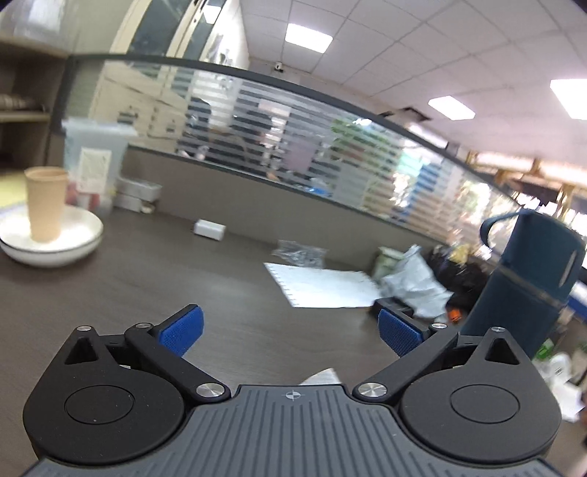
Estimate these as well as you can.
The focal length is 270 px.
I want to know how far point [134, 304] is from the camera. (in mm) About 254 millimeters
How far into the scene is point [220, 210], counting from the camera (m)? About 0.553 meters
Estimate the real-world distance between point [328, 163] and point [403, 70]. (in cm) About 330.0 centimeters
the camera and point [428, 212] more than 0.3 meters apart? Yep
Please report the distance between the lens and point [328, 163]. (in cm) About 54.8 centimeters
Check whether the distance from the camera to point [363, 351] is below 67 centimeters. Yep
